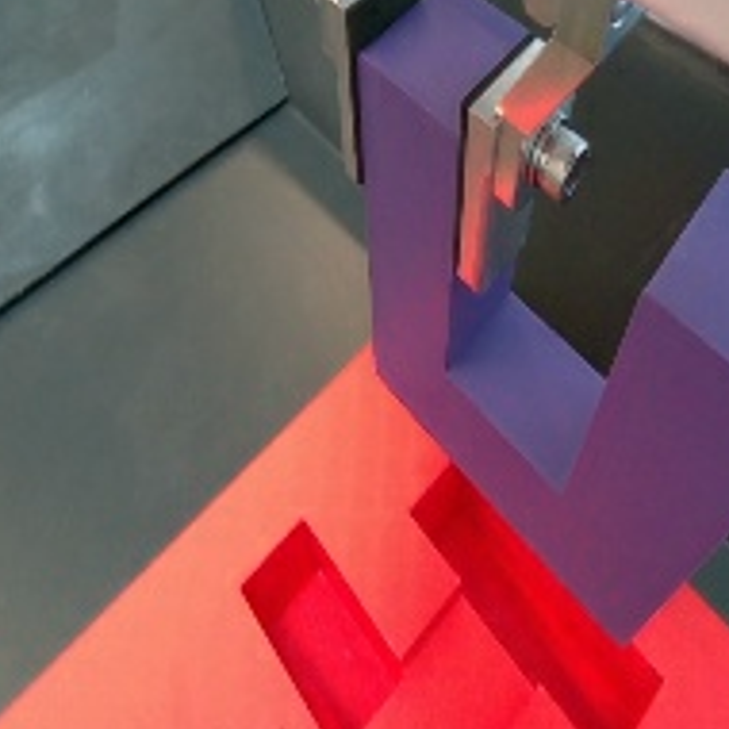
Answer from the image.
The spot at (623, 412) or the spot at (97, 305), farther from camera?
=> spot at (97, 305)
Give the depth of the spot at (481, 201) relative to the camera. (in inches) Just the number.
=> 4.8
Which is closer to the camera if you compare the spot at (573, 527) and the spot at (439, 619)?
=> spot at (573, 527)
Give me the range from the camera to the spot at (516, 147). (in inches) Just the number.
=> 4.2
Camera-to-spot at (681, 297) range? (in inches) Just the number.
=> 3.9
Distance between the spot at (516, 147) and the spot at (97, 305) please
(in inches) Just the number.
=> 14.1
